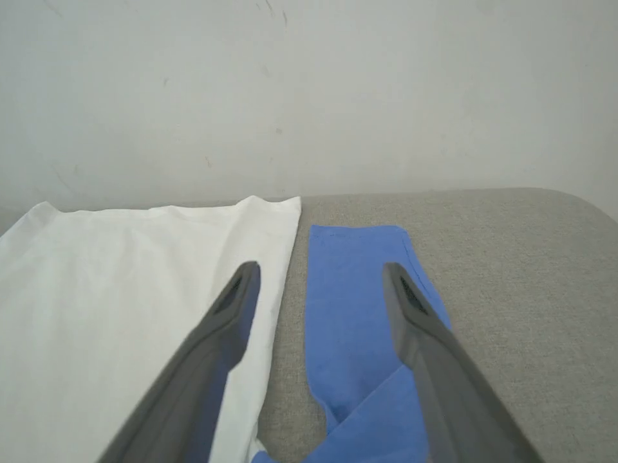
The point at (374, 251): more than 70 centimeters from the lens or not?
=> No
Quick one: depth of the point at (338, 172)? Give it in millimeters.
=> 543
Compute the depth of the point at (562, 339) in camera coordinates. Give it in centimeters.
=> 22.2
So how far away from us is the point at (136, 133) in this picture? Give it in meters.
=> 0.499
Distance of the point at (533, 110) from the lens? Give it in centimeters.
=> 46.6
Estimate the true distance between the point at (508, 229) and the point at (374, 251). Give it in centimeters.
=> 15.6
